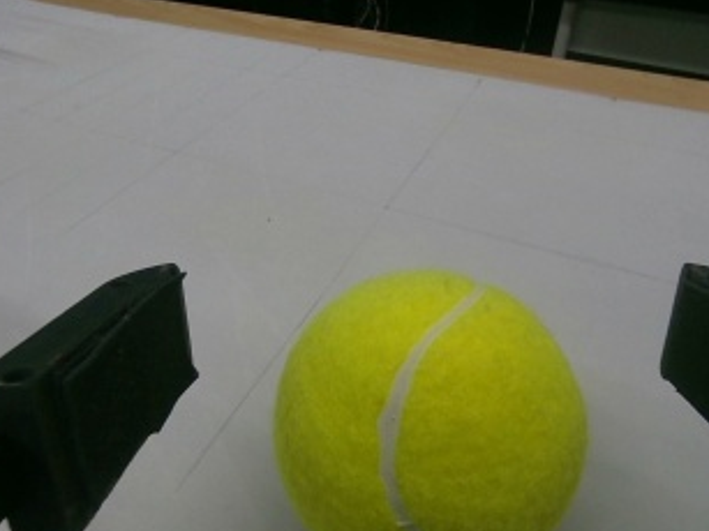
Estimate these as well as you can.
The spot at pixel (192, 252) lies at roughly 21 cm from the camera.
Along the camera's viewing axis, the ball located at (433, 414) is 8 cm out.
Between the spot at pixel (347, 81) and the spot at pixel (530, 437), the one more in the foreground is the spot at pixel (530, 437).
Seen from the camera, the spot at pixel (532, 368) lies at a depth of 9 cm.
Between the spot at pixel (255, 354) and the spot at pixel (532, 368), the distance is 10 cm.
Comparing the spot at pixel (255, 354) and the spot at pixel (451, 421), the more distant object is the spot at pixel (255, 354).
